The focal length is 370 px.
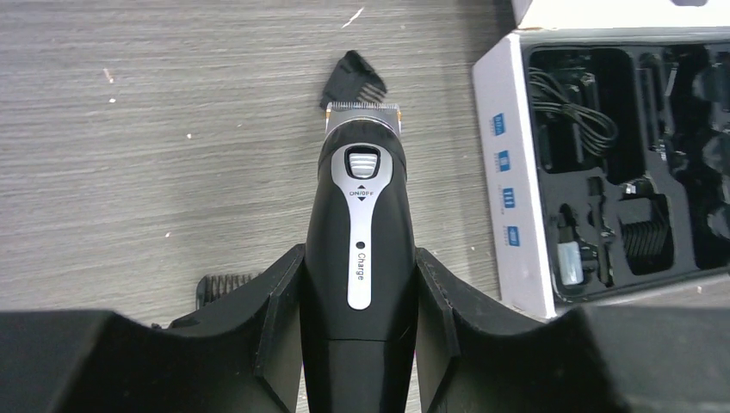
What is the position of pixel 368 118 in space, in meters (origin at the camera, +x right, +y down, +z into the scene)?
(0.002, -0.042, 0.175)

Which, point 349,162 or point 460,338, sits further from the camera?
point 349,162

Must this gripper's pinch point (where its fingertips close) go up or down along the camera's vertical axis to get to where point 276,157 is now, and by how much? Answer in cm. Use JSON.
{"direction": "up", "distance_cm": 5.6}

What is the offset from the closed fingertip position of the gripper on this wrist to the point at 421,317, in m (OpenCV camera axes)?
(0.021, 0.016, -0.034)

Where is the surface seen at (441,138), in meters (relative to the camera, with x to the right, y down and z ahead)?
(0.064, -0.058, 0.314)

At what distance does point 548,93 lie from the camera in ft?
0.999

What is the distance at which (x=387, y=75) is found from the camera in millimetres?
307

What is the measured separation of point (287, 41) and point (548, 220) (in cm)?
24.0

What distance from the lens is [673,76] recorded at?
31.7cm

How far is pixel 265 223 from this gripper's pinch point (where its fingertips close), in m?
0.149

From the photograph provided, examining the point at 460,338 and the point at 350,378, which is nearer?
the point at 460,338

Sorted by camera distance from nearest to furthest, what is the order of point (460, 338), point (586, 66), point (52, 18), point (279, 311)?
point (460, 338) → point (279, 311) → point (52, 18) → point (586, 66)

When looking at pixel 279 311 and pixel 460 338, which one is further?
pixel 279 311

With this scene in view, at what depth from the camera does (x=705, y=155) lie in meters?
0.319

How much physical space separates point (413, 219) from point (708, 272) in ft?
0.801

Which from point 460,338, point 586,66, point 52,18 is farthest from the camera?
point 586,66

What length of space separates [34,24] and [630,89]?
17.57 inches

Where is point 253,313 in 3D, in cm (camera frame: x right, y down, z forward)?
(-2.4, 2.3, 7.8)

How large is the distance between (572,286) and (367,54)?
240mm

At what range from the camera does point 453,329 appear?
7.6cm

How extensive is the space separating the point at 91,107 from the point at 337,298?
0.839 feet

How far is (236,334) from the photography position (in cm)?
6.6

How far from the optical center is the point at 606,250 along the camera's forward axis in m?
0.284

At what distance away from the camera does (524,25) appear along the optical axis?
26.5 centimetres

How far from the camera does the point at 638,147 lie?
11.76 inches

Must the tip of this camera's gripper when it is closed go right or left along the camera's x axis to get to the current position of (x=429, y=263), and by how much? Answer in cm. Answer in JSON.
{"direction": "right", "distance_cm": 2.4}

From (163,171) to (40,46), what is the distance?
11.6cm
